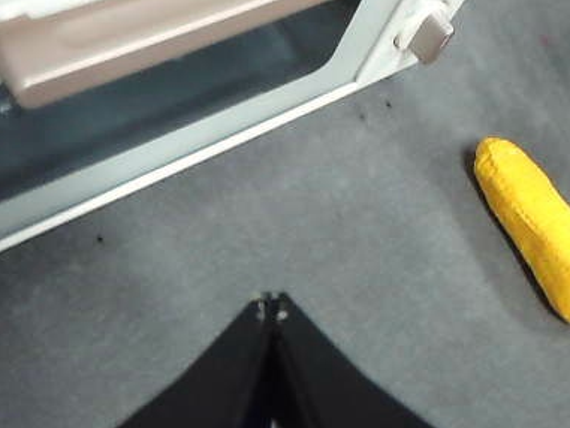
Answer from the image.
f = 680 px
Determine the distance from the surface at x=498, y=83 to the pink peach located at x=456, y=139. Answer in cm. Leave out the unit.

Not in frame

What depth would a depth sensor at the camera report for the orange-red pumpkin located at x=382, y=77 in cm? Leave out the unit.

Not in view

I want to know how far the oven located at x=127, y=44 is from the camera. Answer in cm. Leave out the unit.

20.5

